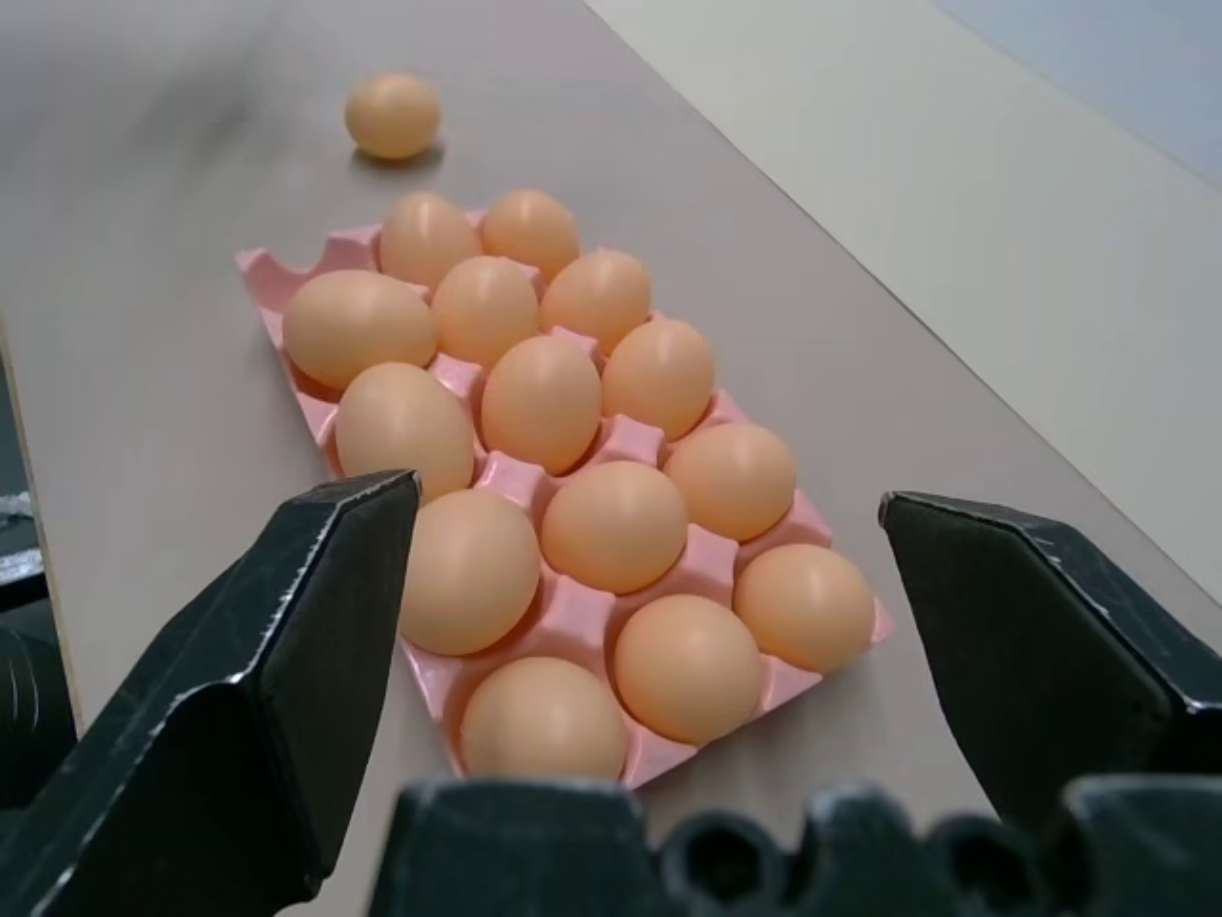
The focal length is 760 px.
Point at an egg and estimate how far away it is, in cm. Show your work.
Location: (541, 717)
Edges: (465, 715), (623, 720)
Apparent size = √((623 - 465)² + (720 - 715)²) = 158 px
Physical size ≈ 4.0 cm
Depth = focal length × physical size / apparent size = 760 × 4.0 / 158 = 19.2 cm
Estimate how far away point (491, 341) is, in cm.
26.8
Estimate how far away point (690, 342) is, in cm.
27.5
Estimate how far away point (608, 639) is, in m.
0.21
